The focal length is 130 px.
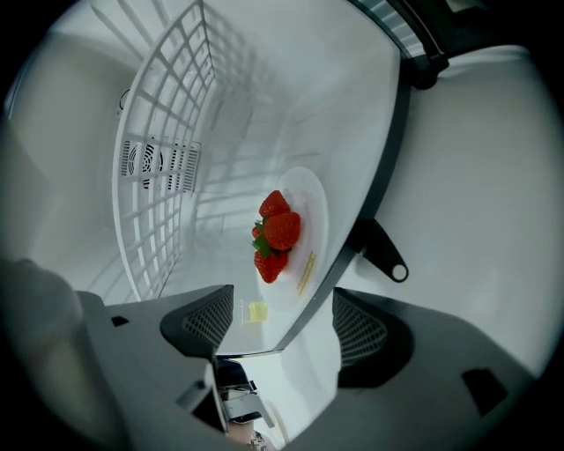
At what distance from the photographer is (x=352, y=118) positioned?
9.1 cm

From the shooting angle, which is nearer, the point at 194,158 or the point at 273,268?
the point at 273,268

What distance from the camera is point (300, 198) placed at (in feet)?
0.380

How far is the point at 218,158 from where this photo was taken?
0.219 meters

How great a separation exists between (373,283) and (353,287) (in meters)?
0.023

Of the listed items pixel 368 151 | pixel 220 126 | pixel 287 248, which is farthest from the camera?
pixel 220 126

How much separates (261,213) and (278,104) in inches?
8.87

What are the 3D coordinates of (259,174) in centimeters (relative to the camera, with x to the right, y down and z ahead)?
(-4.4, -9.6, 25.0)

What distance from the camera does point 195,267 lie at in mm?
229

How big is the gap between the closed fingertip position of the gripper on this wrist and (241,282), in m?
0.161

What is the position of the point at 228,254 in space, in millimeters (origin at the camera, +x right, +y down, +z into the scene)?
(-124, 71, 293)

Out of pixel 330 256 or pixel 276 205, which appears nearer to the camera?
pixel 330 256

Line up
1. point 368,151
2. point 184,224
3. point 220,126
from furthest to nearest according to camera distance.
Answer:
point 184,224 > point 220,126 > point 368,151

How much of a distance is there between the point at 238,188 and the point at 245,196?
2.1cm

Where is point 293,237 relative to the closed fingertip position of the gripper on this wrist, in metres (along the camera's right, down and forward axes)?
(0.017, -0.042, 0.001)

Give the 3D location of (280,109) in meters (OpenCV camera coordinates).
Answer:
(-0.003, -0.219, 0.210)

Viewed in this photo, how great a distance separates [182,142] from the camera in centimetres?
14.8

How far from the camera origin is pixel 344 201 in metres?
0.092

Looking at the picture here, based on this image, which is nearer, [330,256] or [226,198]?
[330,256]

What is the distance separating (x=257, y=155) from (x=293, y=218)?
0.189m

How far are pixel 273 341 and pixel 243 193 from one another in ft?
0.832

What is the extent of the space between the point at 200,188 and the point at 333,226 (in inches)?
9.69

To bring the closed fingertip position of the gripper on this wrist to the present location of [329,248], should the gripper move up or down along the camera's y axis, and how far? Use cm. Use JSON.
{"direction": "up", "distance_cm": 3.4}

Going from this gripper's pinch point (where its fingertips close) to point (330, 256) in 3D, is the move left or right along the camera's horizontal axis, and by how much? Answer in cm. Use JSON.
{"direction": "right", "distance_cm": 4.4}

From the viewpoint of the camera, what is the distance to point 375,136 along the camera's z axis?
0.071 m

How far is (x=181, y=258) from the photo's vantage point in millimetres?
233

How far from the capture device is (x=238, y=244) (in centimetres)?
29.3
